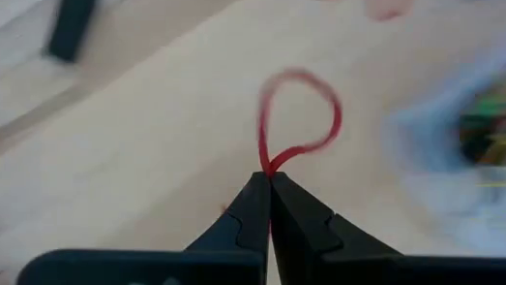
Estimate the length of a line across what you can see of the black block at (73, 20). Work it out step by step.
Real size ≈ 2.6 cm
Opposite edges: (56, 14), (88, 25)
Size in pixels = √((88 - 56)² + (25 - 14)²) = 34 px
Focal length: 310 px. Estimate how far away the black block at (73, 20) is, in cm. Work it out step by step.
Distance = focal length × real size / size in pixels = 310 × 2.6 / 34 = 23.7 cm
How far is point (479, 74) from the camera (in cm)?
26.3
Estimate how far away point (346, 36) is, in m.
0.255
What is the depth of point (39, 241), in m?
0.228
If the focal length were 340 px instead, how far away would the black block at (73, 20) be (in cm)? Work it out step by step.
Distance = focal length × real size / size in pixels = 340 × 2.6 / 34 = 26.0 cm
